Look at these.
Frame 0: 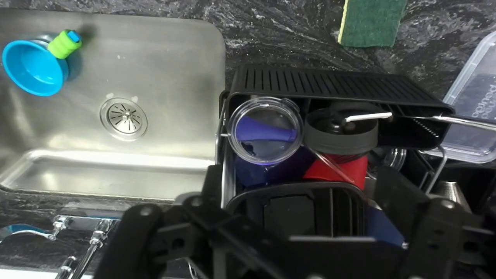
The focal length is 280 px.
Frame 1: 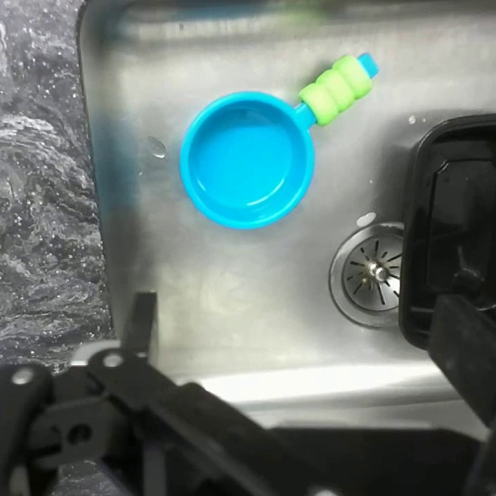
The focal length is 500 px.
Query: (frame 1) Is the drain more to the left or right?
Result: right
